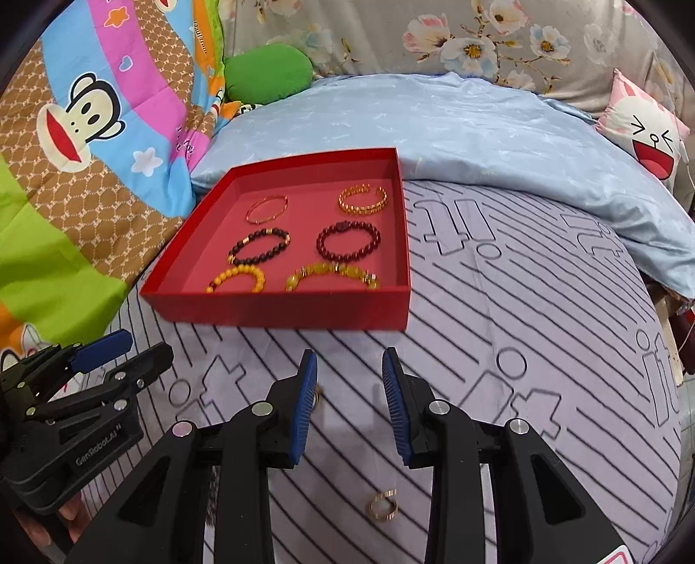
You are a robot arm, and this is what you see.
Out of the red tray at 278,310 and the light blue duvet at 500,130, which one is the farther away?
The light blue duvet

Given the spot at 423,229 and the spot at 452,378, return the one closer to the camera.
The spot at 452,378

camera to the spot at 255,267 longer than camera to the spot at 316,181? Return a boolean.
False

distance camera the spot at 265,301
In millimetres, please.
181 mm

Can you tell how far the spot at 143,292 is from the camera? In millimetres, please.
200 mm

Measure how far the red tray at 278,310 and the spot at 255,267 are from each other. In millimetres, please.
86 mm

